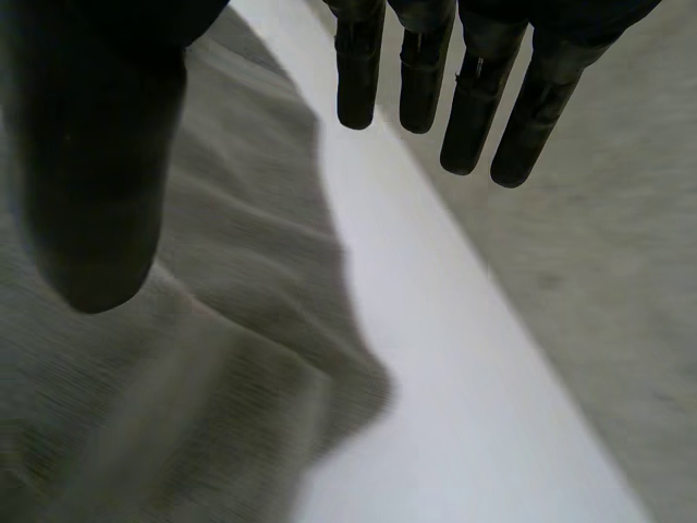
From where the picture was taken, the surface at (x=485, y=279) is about 65.9 centimetres away.
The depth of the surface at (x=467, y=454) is 42.0 centimetres.
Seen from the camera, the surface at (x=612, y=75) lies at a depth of 56.8 centimetres.
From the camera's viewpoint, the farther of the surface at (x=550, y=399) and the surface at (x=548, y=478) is the surface at (x=550, y=399).
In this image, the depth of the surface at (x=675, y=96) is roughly 52.7 centimetres.
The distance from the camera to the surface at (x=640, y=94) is 54.9 centimetres.
